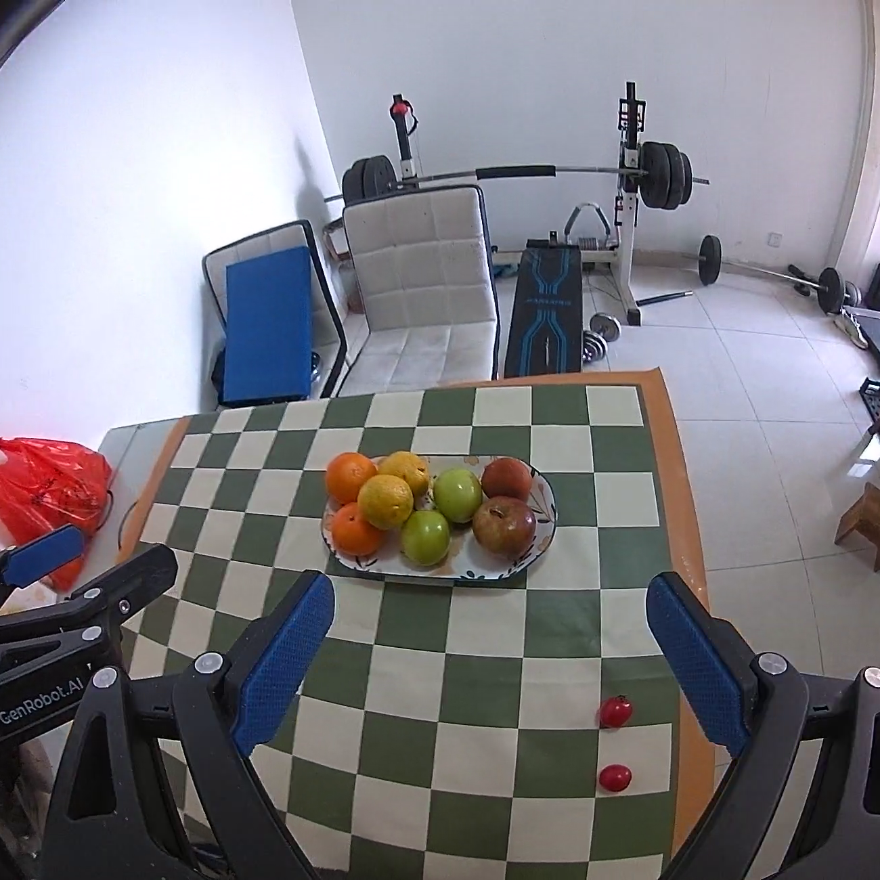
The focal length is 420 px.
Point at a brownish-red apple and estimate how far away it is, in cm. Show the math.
Position in the image: (504, 524)
Opposite edges: (476, 512), (532, 539)
Size in the image = sqrt((532 - 476)^2 + (539 - 512)^2) = 62 px
Real size ≈ 6.1 cm
Distance from the camera = focal length * real size / size in the image = 420 * 6.1 / 62 = 41.3 cm
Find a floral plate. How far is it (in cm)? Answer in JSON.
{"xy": [466, 560], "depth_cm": 43.6}
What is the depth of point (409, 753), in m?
0.328
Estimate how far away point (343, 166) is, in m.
1.684
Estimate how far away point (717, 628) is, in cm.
8.0
